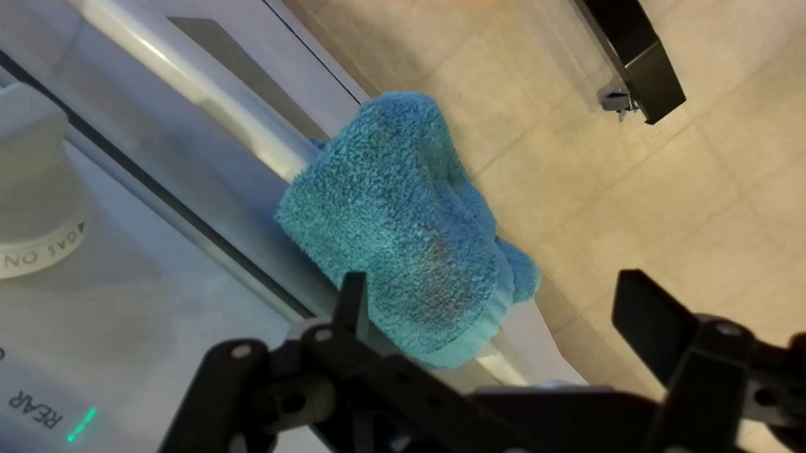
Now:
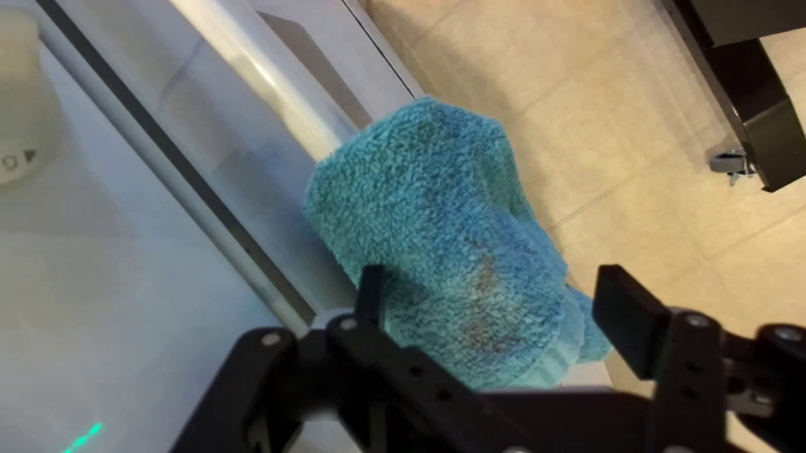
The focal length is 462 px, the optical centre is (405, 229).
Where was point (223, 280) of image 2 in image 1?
[234, 290]
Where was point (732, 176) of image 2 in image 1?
[620, 113]
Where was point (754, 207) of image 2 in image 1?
[640, 137]
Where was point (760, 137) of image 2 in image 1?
[639, 76]
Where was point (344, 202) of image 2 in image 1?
[320, 210]
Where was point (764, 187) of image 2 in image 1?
[647, 120]
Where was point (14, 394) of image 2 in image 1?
[126, 406]
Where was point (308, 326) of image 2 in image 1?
[301, 313]
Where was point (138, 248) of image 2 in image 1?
[168, 279]
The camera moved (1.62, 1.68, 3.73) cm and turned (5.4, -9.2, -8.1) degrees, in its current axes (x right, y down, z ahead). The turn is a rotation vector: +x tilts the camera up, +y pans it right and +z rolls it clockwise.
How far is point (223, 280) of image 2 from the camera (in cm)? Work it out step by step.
In image 1: (234, 290)
Lens distortion: small
Without the rotation = (234, 290) rotated by (-5.4, 9.2, 8.1) degrees = (303, 312)
Shift in x = 303 - 223 = 80 px
Pixels from centre = 303 - 405 = -102 px
Depth = (focal length * move right - pixels from centre * move ahead) / shift = (462 * 1.62 - (-102) * 3.73) / 80 = (748.44 - (-380.46)) / 80 = 1128.9 / 80 = 14.1 cm
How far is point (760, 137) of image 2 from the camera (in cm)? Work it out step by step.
In image 1: (639, 76)
Lens distortion: small
Without the rotation = (639, 76) rotated by (-5.4, 9.2, 8.1) degrees = (752, 152)
Shift in y = 152 - 137 = 15 px
Pixels from centre = 152 - 229 = -77 px
Depth = (focal length * move down - pixels from centre * move ahead) / shift = (462 * 1.68 - (-77) * 3.73) / 15 = (776.16 - (-287.21)) / 15 = 1063.37 / 15 = 70.9 cm
